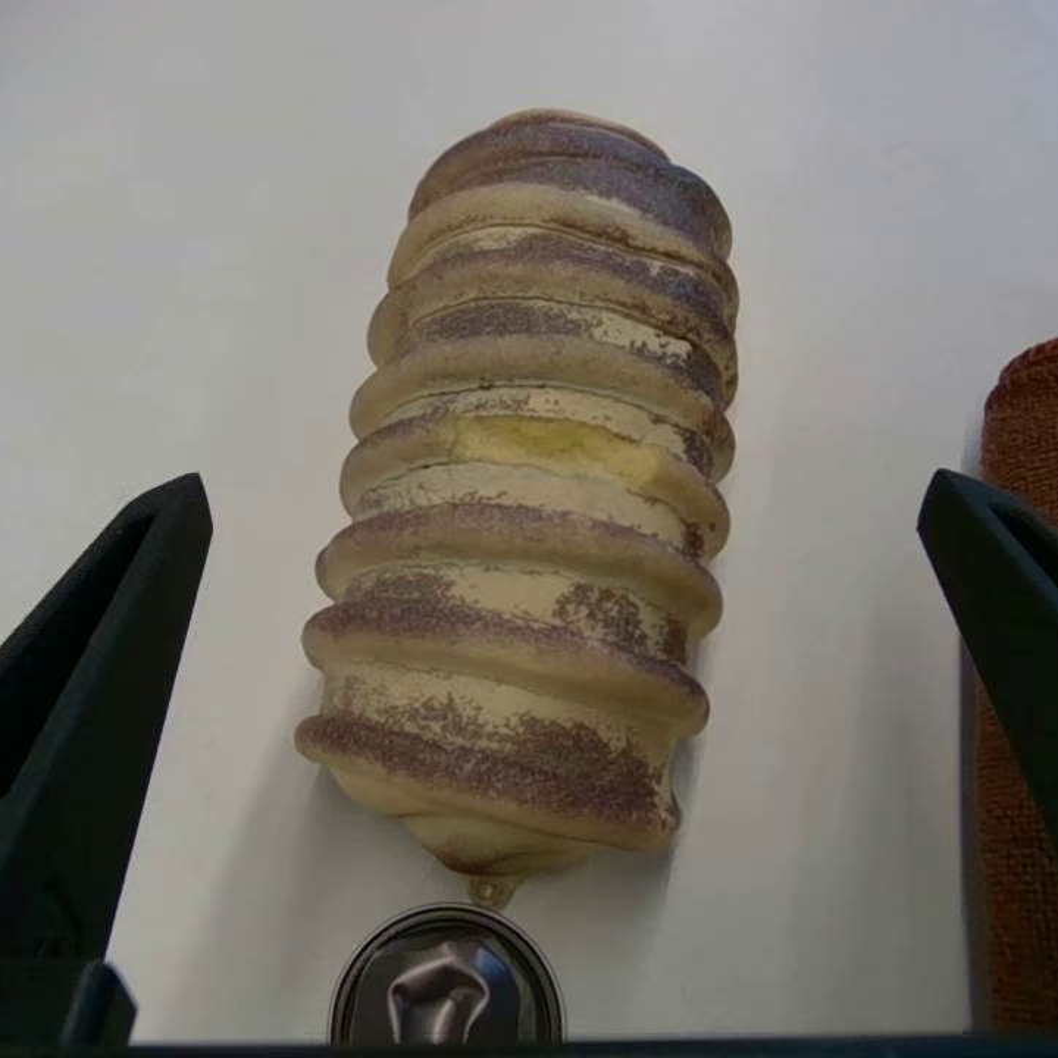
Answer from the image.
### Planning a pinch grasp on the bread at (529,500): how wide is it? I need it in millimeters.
67 mm.

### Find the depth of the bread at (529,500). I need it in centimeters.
14.6 cm.

